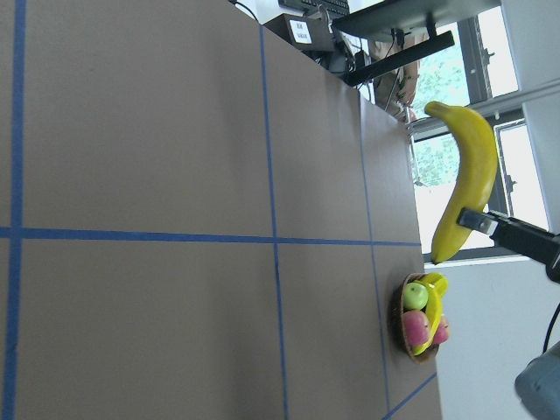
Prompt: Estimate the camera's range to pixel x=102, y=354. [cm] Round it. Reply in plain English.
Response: Pixel x=102, y=354 is at a depth of 41 centimetres.

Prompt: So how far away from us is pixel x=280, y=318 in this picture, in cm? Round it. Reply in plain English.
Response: The depth of pixel x=280, y=318 is 66 centimetres.

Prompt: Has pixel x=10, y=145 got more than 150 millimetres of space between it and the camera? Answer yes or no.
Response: Yes.

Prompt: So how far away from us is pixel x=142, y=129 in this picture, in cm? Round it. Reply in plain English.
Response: Pixel x=142, y=129 sits 50 centimetres from the camera.

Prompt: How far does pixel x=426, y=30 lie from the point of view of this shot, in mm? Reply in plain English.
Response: Seen from the camera, pixel x=426, y=30 lies at a depth of 1126 millimetres.

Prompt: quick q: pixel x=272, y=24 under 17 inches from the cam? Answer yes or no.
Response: No.

